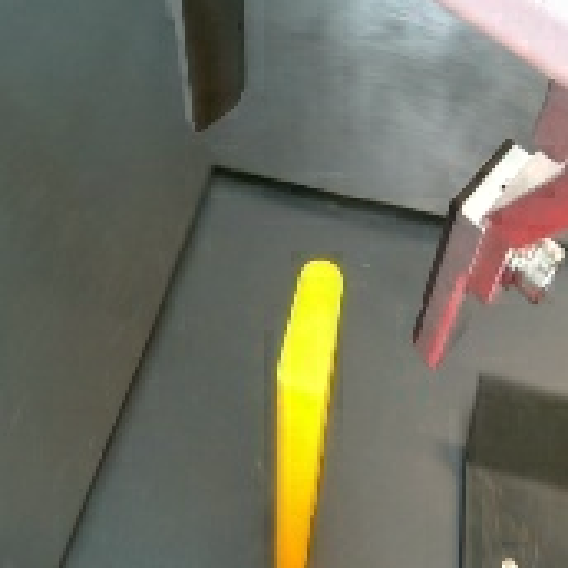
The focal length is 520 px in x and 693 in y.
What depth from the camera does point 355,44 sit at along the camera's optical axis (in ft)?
1.286

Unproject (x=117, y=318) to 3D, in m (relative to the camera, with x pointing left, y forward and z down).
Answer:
(0.104, 0.321, 0.016)

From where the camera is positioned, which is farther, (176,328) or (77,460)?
(176,328)

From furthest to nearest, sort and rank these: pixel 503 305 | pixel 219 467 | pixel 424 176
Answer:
pixel 424 176 → pixel 503 305 → pixel 219 467

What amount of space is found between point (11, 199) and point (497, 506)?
298mm

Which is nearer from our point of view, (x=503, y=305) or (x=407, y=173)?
(x=503, y=305)

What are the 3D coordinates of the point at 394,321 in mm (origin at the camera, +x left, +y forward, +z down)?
(-75, 353, 20)

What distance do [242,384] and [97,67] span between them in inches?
7.32

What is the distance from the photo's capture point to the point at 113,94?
354 mm

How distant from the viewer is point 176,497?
29.2 cm

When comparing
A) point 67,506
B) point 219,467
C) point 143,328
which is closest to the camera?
point 67,506

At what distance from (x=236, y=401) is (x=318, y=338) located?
0.558 feet

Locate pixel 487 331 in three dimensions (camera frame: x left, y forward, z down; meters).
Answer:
(-0.138, 0.350, 0.025)

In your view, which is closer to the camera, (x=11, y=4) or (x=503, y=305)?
(x=11, y=4)

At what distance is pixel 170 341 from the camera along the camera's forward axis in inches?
13.52

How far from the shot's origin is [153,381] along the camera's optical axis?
12.93 inches

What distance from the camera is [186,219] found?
38.3 centimetres

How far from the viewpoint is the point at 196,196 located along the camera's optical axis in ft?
1.298

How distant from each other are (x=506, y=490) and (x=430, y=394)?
0.199 ft

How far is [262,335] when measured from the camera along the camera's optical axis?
0.347 m

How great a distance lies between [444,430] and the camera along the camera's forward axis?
314 millimetres

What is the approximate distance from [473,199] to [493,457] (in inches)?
8.87
